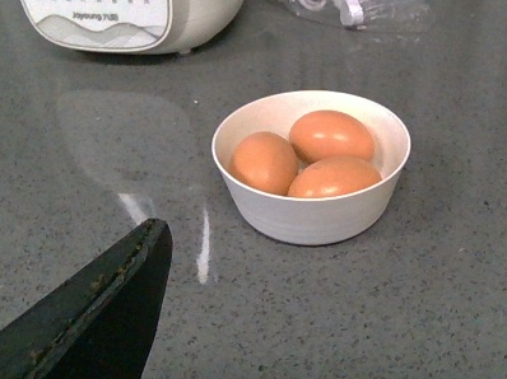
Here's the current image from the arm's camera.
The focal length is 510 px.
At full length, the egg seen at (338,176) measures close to 49 millimeters.
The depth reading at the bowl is 275 millimeters.
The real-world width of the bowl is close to 110 millimeters.
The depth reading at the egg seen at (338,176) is 283 millimeters.
